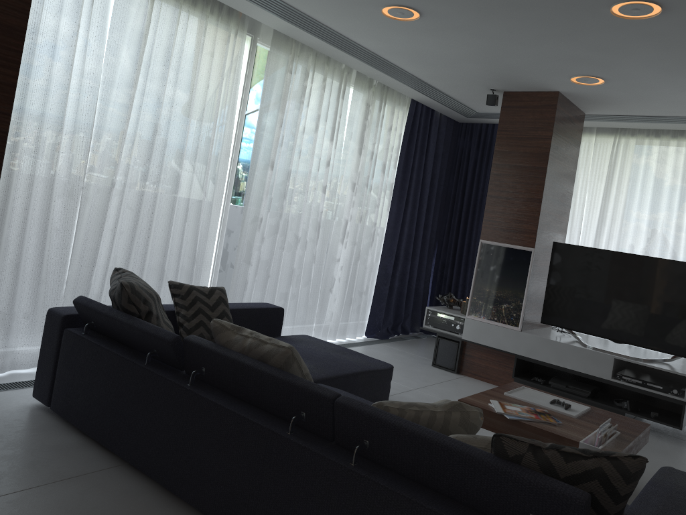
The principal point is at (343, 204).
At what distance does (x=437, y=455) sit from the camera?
1.74m

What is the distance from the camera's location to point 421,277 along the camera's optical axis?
6846mm

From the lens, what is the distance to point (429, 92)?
5.83 meters

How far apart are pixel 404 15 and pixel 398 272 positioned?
3307 millimetres

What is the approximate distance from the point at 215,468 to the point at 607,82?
3.92 metres

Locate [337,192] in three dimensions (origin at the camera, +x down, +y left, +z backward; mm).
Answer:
(-110, 53, -5511)

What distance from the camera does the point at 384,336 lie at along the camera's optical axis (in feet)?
20.8

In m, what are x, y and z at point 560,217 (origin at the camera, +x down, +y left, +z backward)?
(0.12, -1.99, -5.41)

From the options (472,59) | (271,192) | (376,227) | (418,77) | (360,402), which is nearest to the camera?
(360,402)

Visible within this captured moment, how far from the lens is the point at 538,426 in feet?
9.61

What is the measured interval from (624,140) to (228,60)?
4.14 metres

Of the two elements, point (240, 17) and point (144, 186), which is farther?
point (240, 17)

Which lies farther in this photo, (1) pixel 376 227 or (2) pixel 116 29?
(1) pixel 376 227

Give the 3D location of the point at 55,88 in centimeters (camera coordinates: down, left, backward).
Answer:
(-68, 168, -345)

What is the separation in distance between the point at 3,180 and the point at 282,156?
218 centimetres

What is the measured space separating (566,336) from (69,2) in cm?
450

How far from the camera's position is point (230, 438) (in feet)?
7.07

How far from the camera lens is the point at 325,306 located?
5554mm

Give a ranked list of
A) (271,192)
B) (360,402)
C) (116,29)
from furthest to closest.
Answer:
(271,192) → (116,29) → (360,402)

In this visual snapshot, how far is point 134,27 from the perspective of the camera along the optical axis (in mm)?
3799

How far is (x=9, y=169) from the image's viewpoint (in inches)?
128

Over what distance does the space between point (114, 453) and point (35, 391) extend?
691mm

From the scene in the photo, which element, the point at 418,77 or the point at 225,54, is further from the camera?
the point at 418,77
